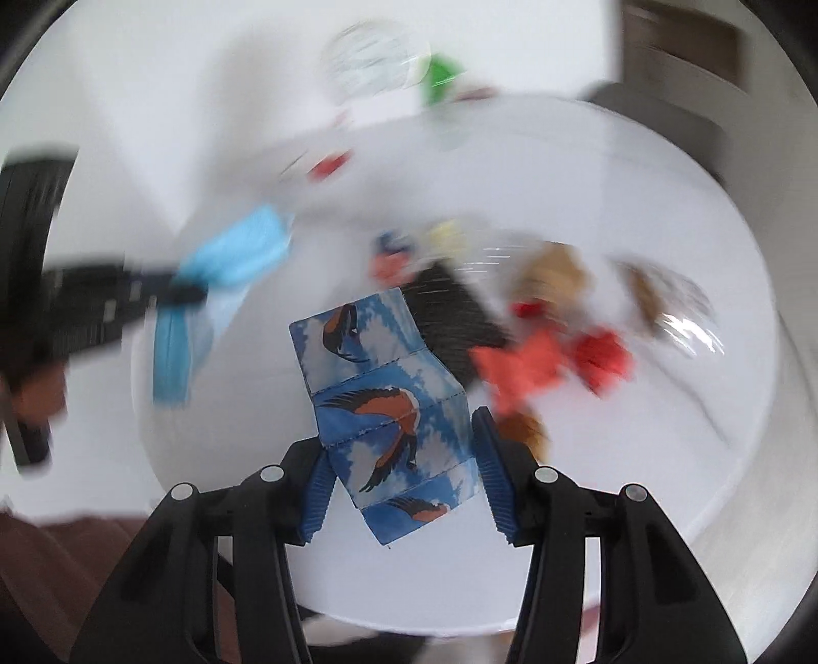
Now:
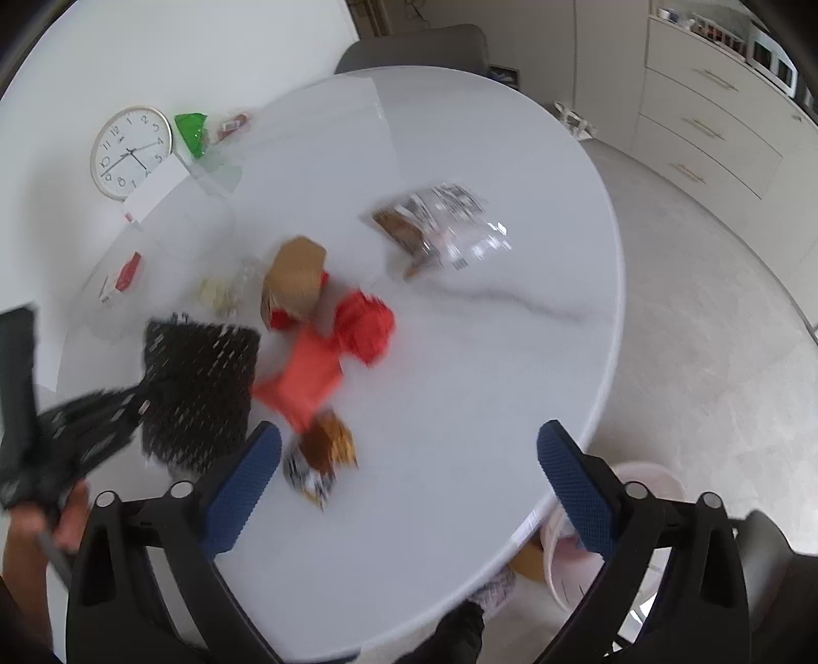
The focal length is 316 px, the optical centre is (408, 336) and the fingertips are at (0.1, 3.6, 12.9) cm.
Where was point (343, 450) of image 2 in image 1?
[539, 449]
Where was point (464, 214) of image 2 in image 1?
[698, 313]
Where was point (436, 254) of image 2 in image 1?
[670, 333]
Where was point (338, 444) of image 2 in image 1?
[539, 441]
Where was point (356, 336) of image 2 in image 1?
[601, 364]
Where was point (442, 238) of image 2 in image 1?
[681, 325]
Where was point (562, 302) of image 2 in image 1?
[724, 425]
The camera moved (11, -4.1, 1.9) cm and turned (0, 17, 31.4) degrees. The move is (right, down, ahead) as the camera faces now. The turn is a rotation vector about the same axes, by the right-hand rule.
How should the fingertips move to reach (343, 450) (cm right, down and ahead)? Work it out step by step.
Same point in image 1: (539, 449)
Lens distortion: too large to triangulate
Depth by eye ~ 20.6 cm
Right of the camera ~ -4.5 cm
Down from the camera ~ 7.9 cm
From the fingertips = (right, down, depth) - fingertips = (-4.5, 7.9, 20.6) - (0.1, 3.6, 12.9) = (-4.6, 4.3, 7.7) cm
Between the fingers? no
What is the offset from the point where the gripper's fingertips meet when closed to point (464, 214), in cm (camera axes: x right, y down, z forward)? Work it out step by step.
Same point in image 1: (698, 313)
Lens distortion: too large to triangulate
Depth by eye ~ 24.5 cm
Right of the camera ~ 4.7 cm
Down from the camera ~ -10.1 cm
From the fingertips = (right, down, depth) - fingertips = (4.7, -10.1, 24.5) - (0.1, 3.6, 12.9) = (4.6, -13.7, 11.6) cm
Between the fingers? no
